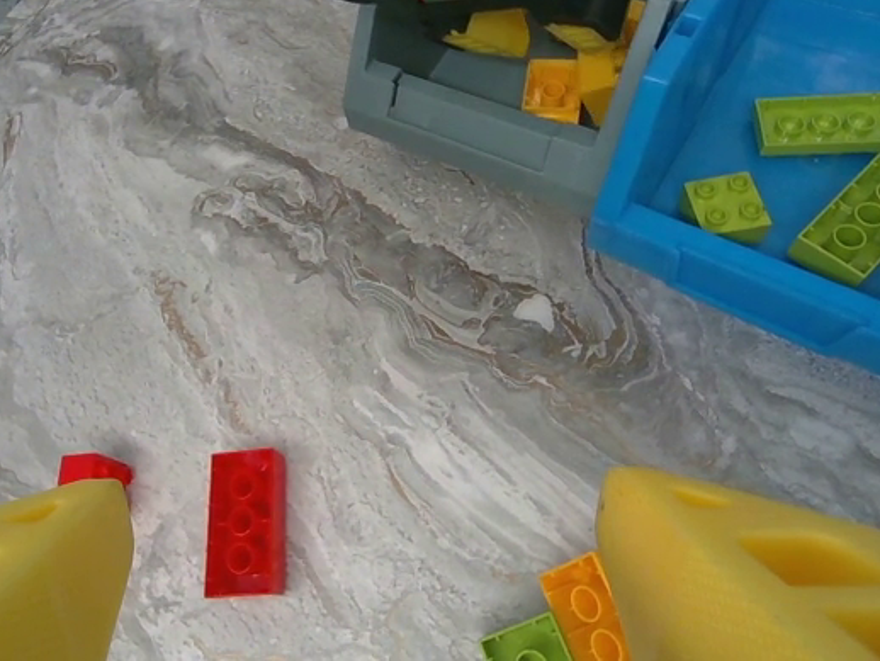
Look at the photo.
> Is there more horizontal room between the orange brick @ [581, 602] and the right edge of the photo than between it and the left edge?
no
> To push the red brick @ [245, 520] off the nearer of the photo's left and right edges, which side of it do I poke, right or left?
right
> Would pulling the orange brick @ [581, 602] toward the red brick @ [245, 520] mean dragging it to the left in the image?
yes
